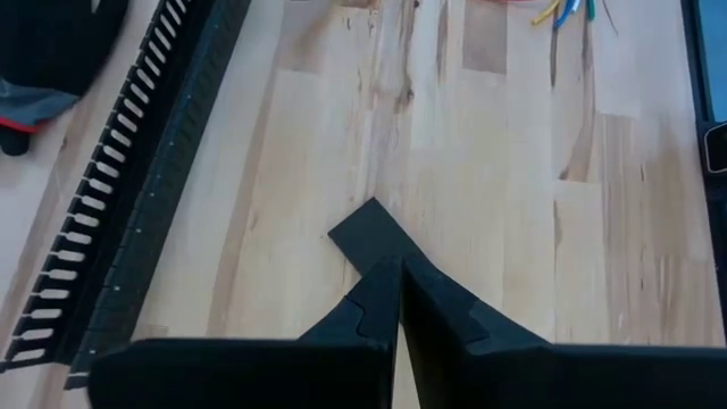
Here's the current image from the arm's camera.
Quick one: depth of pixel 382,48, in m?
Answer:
0.366 m.
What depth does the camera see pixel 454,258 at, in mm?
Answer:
315 mm.
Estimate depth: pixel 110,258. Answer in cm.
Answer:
30.8 cm.
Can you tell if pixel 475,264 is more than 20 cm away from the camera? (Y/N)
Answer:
Y.
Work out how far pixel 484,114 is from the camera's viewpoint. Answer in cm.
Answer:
35.0 cm.
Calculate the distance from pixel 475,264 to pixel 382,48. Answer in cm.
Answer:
22.7 cm.
